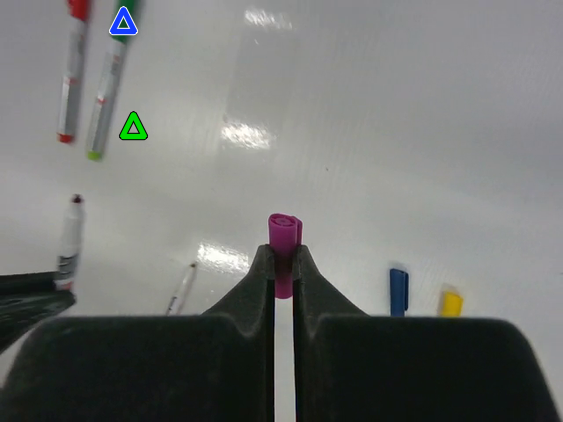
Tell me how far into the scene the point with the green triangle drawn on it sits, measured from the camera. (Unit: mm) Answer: 288
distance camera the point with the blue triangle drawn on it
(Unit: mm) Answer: 265
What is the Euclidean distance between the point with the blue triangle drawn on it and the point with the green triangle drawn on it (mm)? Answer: 79
